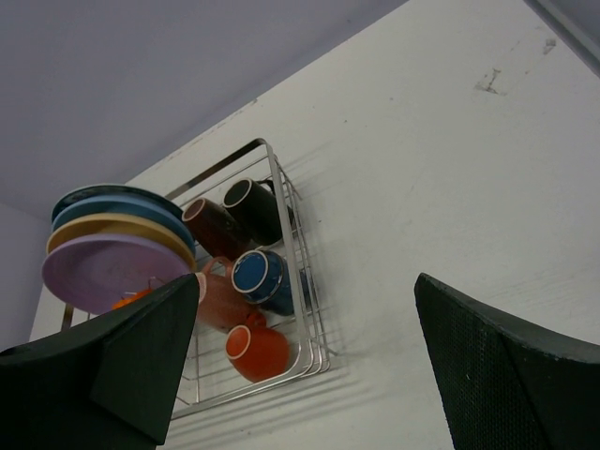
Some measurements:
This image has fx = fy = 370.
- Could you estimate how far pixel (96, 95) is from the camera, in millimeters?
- about 714 millimeters
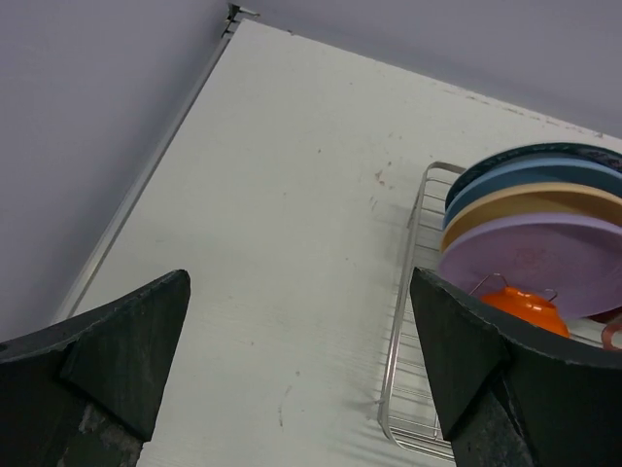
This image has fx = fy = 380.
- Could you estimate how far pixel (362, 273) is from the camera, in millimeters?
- about 489 millimeters
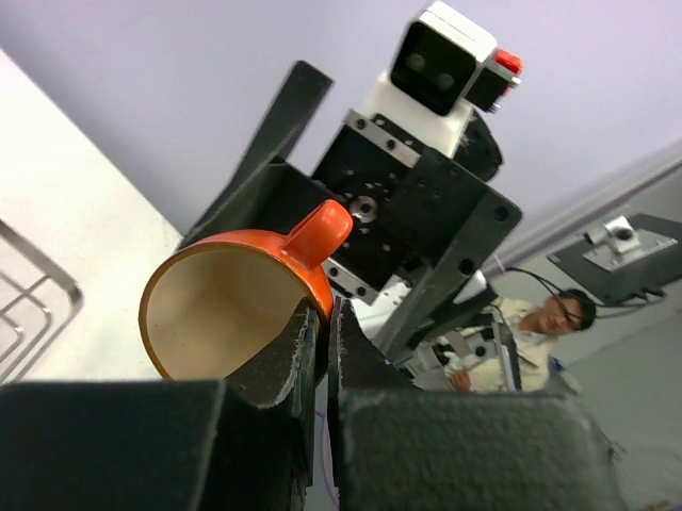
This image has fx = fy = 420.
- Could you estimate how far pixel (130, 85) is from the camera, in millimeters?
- about 646 millimeters
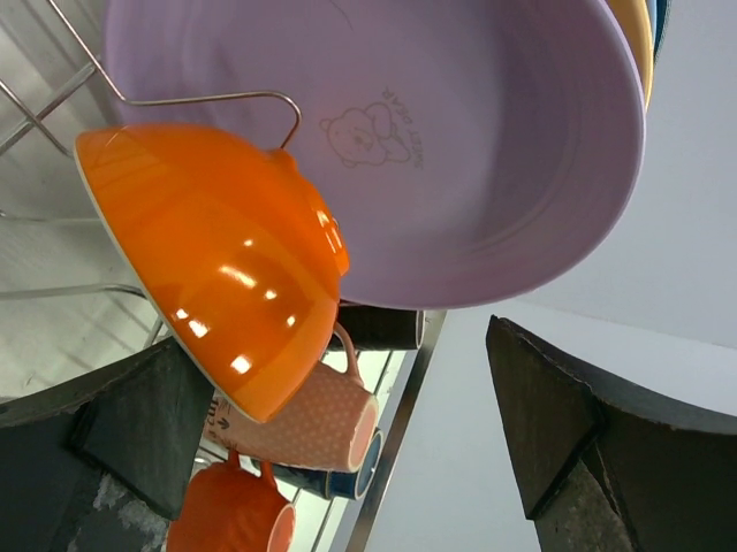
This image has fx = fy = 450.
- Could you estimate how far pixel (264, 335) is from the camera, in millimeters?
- about 129 millimeters
